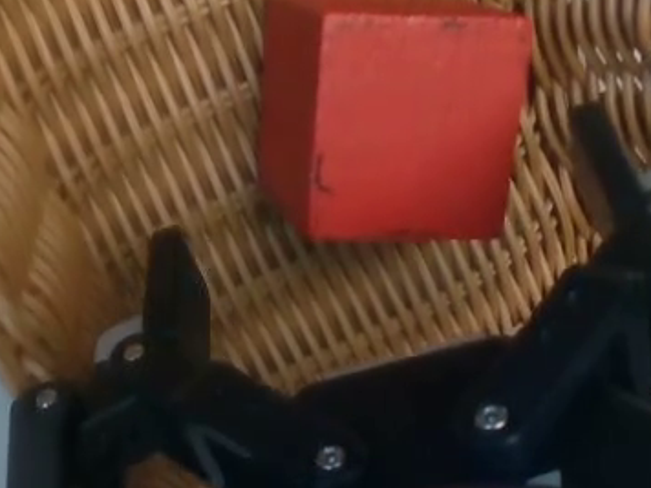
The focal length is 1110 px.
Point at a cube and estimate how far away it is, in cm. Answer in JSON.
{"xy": [394, 110], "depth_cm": 24.7}
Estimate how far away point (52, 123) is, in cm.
28.6
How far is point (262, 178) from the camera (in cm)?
29.3
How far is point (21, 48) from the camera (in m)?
0.276
